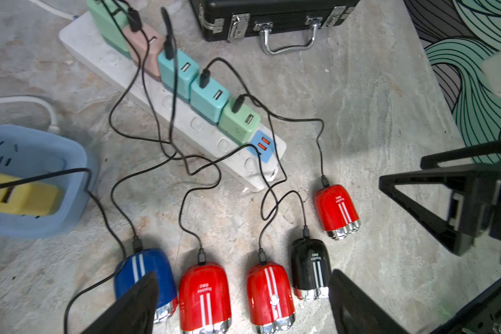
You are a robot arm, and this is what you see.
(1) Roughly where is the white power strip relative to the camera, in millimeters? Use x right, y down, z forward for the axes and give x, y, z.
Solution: -55, -51, 239
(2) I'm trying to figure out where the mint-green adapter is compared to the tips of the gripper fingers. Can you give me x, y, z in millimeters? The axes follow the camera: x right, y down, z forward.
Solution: -3, -101, 113
